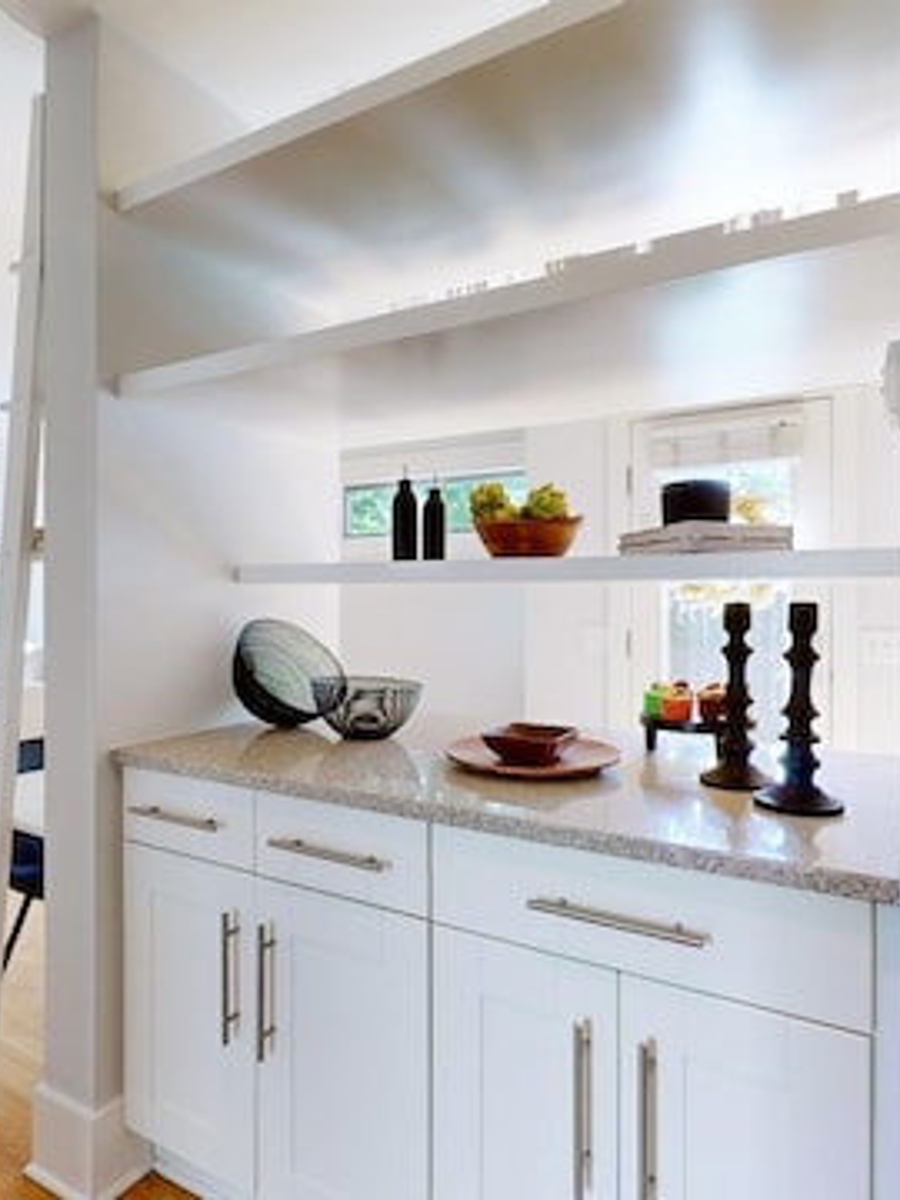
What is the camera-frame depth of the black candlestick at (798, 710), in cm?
124.3
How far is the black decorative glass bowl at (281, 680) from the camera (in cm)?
192.3
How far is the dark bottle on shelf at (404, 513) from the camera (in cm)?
172.3
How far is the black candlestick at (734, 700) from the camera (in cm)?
137.5
